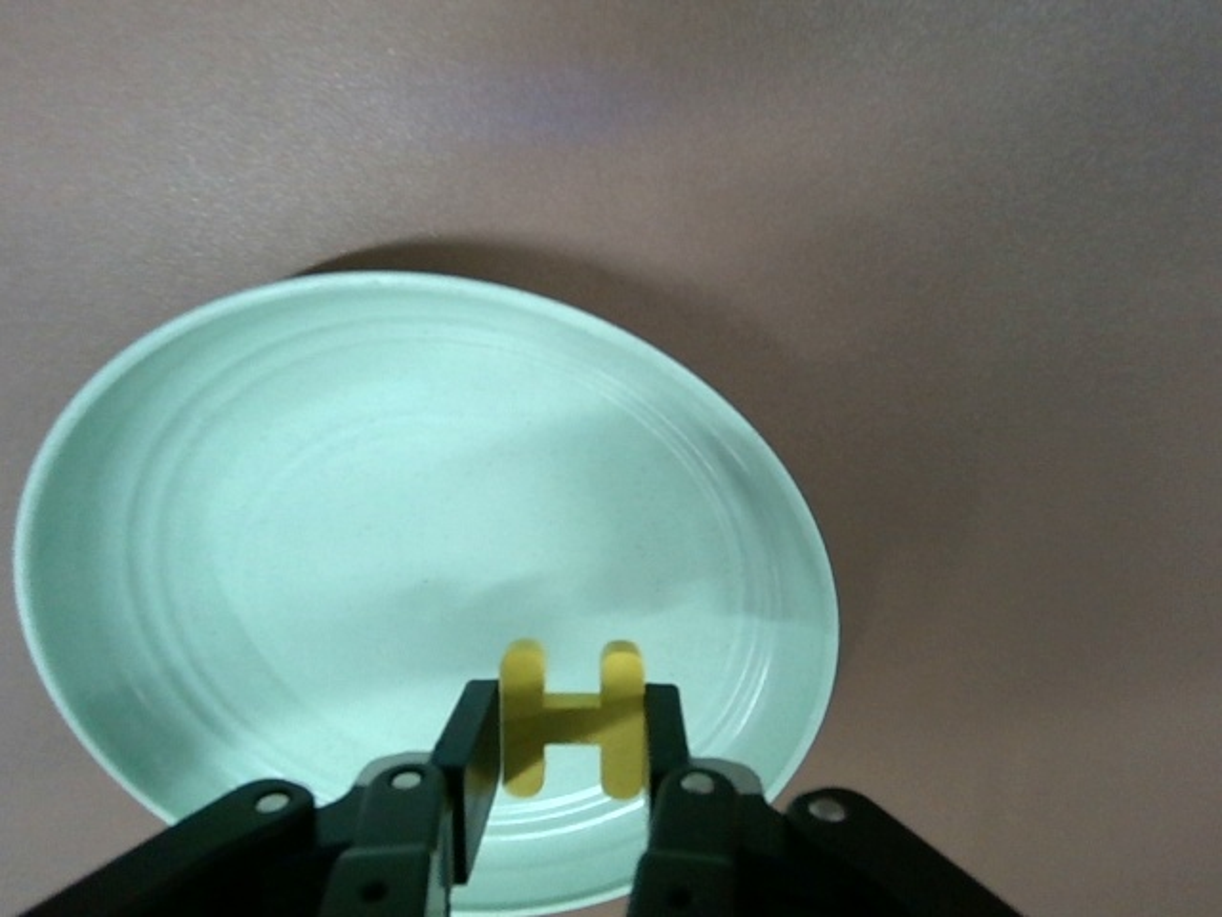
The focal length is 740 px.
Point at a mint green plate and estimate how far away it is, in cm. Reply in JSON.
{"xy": [298, 516], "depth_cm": 19.1}
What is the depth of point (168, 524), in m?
0.187
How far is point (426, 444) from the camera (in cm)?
18.1
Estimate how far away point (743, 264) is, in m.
0.167
